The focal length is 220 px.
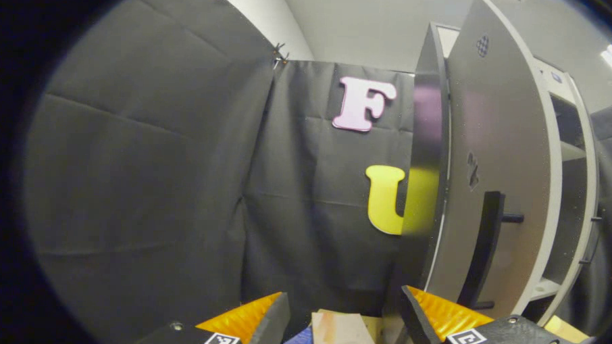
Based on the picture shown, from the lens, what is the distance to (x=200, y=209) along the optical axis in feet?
2.39

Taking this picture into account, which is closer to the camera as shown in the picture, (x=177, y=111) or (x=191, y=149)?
(x=177, y=111)

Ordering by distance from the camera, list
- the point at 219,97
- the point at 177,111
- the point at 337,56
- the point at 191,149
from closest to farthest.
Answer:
the point at 177,111 → the point at 191,149 → the point at 219,97 → the point at 337,56

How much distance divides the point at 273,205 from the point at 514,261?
3.006 feet

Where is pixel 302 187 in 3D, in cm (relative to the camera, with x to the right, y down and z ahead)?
(-1.8, 7.9, 96.9)

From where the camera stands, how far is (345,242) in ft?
2.93

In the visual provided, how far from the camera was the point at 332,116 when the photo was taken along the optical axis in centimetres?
104.1

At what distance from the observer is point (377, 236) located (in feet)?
2.89

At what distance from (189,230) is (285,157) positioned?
56.0cm

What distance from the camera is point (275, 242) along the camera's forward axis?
918 mm

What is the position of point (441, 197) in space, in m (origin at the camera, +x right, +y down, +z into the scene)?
(0.250, 0.050, 0.341)

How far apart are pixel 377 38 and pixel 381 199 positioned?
7.799 feet

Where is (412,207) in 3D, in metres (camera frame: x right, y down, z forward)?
(0.300, 0.112, 0.550)

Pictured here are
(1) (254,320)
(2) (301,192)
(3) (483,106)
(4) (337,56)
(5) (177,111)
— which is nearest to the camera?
(1) (254,320)

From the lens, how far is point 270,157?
1.01 meters

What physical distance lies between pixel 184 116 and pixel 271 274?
0.83 meters

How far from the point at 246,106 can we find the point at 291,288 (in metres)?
0.98

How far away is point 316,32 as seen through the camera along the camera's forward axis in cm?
219.0

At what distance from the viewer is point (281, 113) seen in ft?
3.51

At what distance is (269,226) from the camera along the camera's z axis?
93.8 centimetres

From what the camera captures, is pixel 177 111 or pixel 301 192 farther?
pixel 301 192

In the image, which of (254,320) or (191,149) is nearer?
(254,320)

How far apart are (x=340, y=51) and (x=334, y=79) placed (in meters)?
1.98
